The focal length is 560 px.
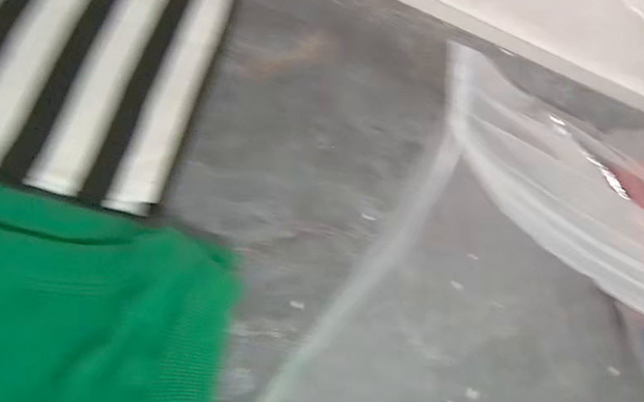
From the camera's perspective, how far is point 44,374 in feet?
0.991

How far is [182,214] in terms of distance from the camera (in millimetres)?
356

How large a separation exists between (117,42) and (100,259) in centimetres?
13.3

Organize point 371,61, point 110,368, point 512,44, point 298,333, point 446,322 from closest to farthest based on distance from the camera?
point 110,368
point 298,333
point 446,322
point 371,61
point 512,44

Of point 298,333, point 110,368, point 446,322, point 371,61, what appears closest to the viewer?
point 110,368

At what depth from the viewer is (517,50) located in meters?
0.521

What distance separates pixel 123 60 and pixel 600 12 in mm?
419

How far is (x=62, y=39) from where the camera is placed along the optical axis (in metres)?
0.368

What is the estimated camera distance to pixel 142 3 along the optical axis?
39.4 centimetres

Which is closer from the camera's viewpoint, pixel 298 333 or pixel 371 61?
pixel 298 333

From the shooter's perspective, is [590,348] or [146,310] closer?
[146,310]

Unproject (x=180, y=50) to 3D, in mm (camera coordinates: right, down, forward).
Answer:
(-90, -95, 392)

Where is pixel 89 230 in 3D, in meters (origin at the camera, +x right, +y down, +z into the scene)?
(-0.121, 0.014, 0.331)

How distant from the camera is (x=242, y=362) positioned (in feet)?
1.107

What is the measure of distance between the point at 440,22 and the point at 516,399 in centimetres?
30.9

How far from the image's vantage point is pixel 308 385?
0.344 metres

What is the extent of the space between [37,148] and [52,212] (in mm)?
37

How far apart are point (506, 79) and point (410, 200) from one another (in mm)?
169

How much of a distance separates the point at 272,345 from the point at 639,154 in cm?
40.3

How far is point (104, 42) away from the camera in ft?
1.234

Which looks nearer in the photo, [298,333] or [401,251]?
[298,333]

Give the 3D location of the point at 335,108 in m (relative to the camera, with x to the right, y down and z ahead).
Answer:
(0.013, -0.065, 0.420)

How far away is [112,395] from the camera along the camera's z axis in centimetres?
30.4
